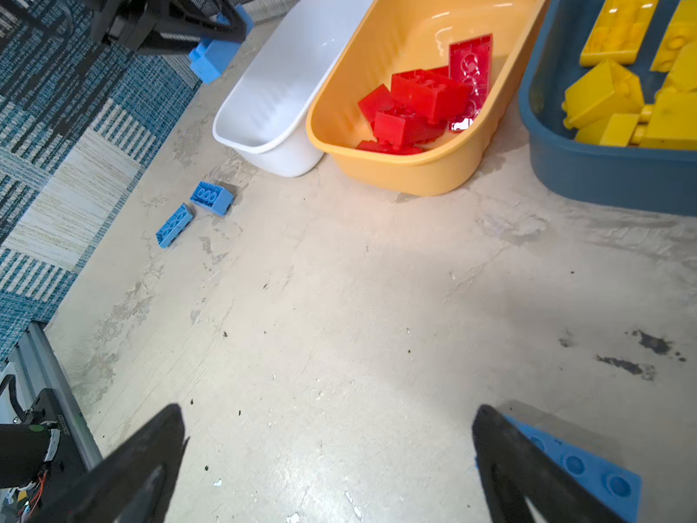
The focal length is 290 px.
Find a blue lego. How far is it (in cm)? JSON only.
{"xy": [178, 220], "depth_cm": 44.1}
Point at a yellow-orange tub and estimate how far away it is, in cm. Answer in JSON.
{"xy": [407, 31], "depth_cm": 34.3}
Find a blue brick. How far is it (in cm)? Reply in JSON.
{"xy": [210, 197], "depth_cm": 40.4}
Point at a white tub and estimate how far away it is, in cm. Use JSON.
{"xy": [259, 120], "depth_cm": 42.9}
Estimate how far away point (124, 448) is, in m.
0.07
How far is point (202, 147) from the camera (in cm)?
52.3
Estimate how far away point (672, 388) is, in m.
0.15
